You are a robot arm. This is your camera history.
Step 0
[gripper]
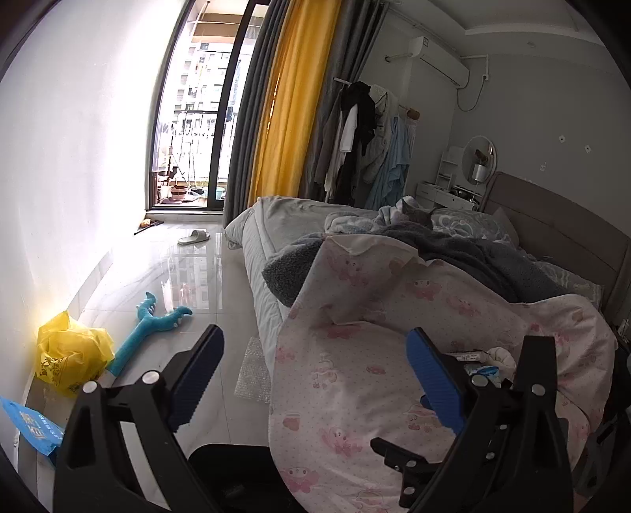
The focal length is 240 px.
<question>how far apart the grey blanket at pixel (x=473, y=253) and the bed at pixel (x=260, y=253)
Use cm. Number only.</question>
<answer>64.5</answer>
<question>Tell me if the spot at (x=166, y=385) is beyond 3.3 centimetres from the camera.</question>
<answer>Yes</answer>
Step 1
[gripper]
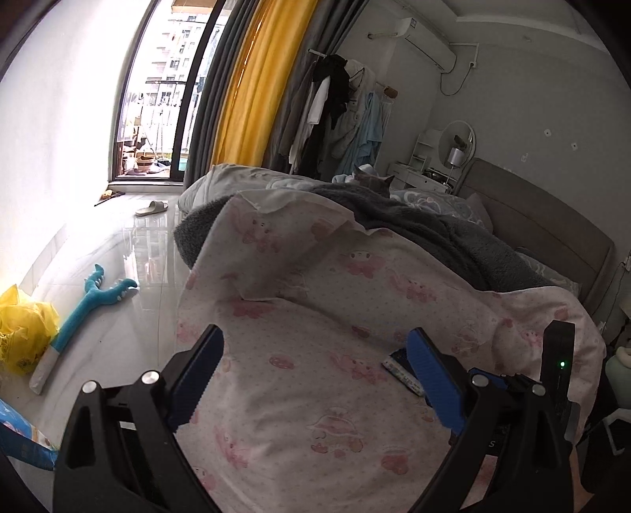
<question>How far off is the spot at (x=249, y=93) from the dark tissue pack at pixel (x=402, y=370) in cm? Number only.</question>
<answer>184.9</answer>
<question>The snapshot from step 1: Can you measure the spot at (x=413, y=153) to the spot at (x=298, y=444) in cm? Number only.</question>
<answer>284.3</answer>
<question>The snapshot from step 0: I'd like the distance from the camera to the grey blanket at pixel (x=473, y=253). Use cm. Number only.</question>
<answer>50.8</answer>
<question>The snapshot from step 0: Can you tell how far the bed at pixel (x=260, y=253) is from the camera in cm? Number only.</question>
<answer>80.3</answer>
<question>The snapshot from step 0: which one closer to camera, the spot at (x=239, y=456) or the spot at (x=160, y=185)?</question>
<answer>spot at (x=239, y=456)</answer>
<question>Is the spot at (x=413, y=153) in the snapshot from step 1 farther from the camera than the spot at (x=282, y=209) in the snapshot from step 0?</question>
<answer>Yes</answer>
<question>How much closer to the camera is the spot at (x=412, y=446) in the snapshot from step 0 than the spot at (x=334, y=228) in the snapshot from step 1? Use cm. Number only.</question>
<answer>12.9</answer>
